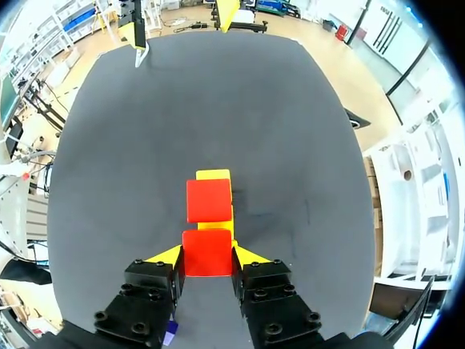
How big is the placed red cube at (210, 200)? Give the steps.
Real size: about 3.0 cm
Opposite edges: (186, 200), (231, 200)
Apparent size = 231 - 186 = 45 px
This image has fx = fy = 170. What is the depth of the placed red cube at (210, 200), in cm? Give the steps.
Distance from the camera = focal length * real size / apparent size = 170 * 3.0 / 45 = 11.3 cm
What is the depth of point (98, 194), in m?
0.236
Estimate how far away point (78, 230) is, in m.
0.220
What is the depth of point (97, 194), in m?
0.236
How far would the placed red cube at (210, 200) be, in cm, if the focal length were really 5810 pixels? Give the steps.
Distance from the camera = focal length * real size / apparent size = 5810 * 3.0 / 45 = 387.3 cm
